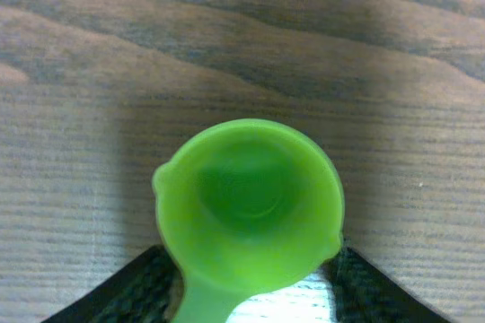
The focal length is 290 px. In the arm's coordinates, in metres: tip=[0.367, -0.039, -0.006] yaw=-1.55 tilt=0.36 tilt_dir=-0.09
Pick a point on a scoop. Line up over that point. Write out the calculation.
Scoop: at (247, 187)
Spot straight below the gripper: (249, 259)
Error right in the image: about -0.001 m
Error up in the image: about 0.026 m
Image right, in the arm's axes = (cos(yaw), sin(yaw)) = (cos(-1.55), sin(-1.55)) = (0.021, -1.000)
Image up, in the arm's axes = (-sin(yaw), cos(yaw)) = (1.000, 0.021)
Move = error right * image right + error up * image up = -0.001 * (0.021, -1.000) + 0.026 * (1.000, 0.021) = (0.026, 0.002) m
New position = tip + move = (0.367, -0.039) + (0.026, 0.002) = (0.393, -0.037) m
Distance to move = sqrt(0.026^2 + 0.002^2) = 0.026 m
Lined up to begin with (within 0.02 m)? 0.026 >= 0.02, so no
